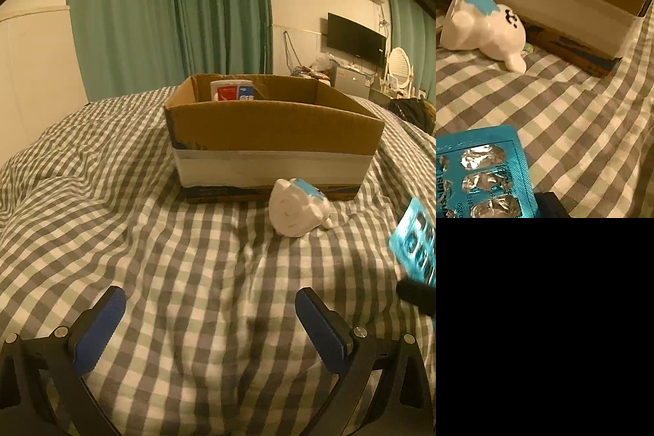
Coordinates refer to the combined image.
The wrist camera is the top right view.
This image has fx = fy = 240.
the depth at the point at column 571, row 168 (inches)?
5.3 inches
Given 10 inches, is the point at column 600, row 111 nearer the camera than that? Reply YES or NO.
YES
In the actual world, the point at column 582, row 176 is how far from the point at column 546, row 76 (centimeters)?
8.1 centimeters
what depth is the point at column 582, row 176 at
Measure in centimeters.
13.4 centimeters
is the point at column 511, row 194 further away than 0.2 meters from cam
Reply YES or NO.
NO
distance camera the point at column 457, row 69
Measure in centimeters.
14.7 centimeters
